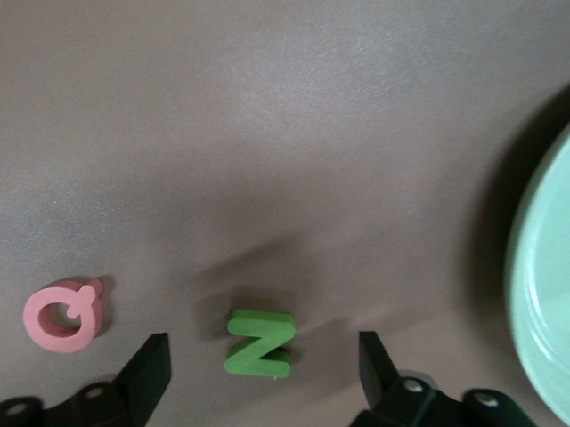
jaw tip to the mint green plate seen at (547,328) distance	0.136 meters
